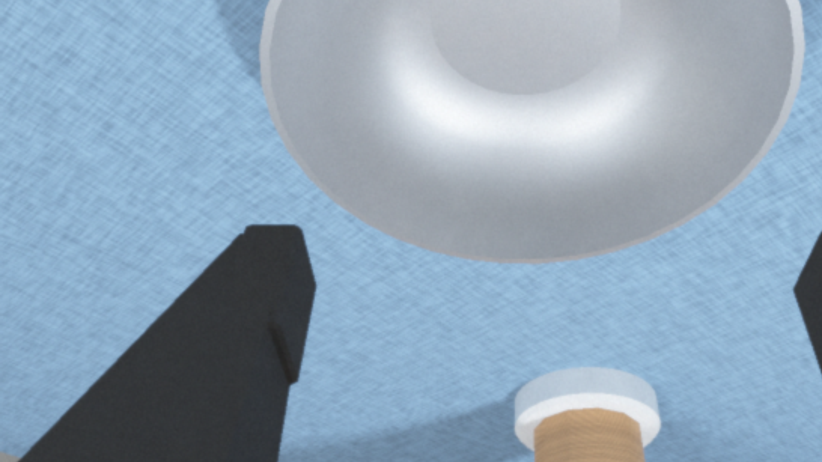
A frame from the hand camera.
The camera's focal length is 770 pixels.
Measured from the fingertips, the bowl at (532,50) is 18.9 centimeters away.
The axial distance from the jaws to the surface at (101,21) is 17.3 centimeters.
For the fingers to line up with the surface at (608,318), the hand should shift 5.8 centimeters right.
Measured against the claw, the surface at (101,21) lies left.
